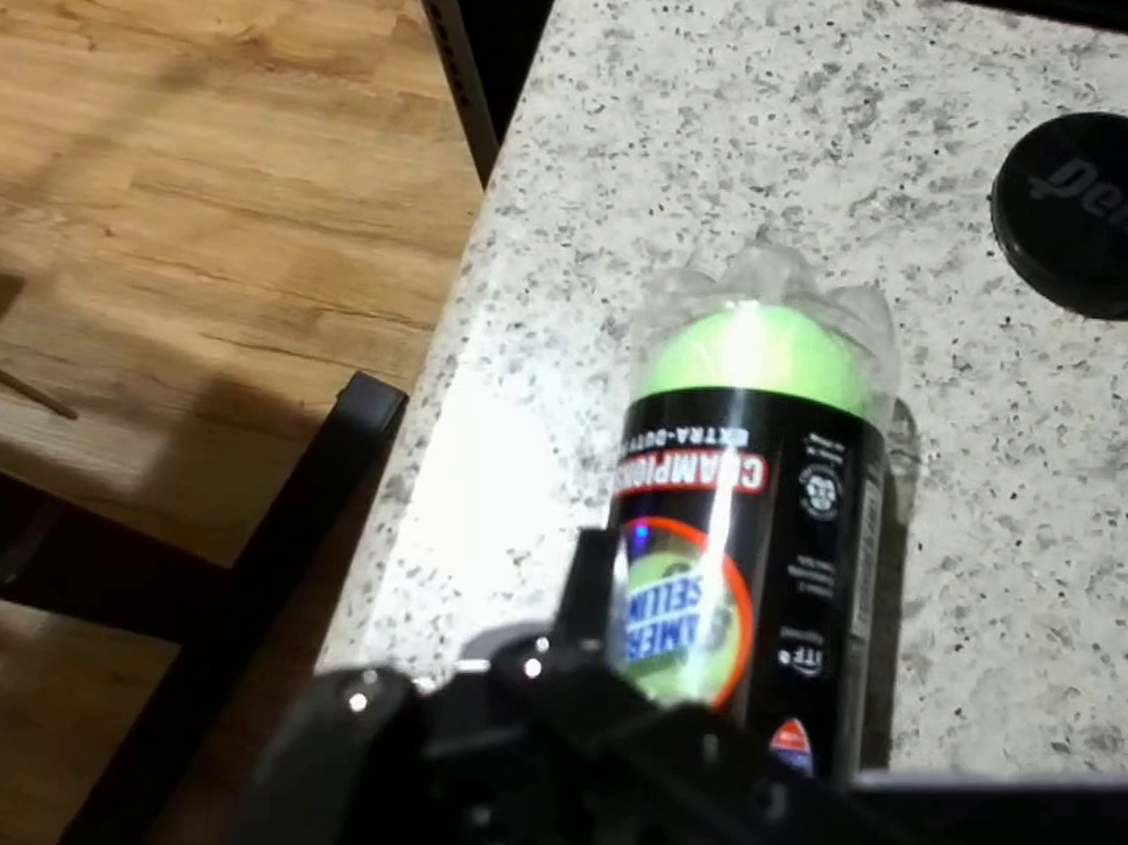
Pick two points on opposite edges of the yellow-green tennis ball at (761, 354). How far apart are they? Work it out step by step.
Actual span ~ 5.0 cm
Opposite edges: (666, 346), (859, 364)
Apparent span = sqrt((859 - 666)**2 + (364 - 346)**2) = 194 px
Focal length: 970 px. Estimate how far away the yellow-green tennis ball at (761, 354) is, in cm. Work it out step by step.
Depth = focal length * actual span / apparent span = 970 * 5.0 / 194 = 25.0 cm
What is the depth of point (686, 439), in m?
0.23
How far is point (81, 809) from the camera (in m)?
1.02
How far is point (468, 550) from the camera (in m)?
0.30
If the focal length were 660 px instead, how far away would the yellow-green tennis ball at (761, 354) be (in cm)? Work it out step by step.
Depth = focal length * actual span / apparent span = 660 * 5.0 / 194 = 17.0 cm
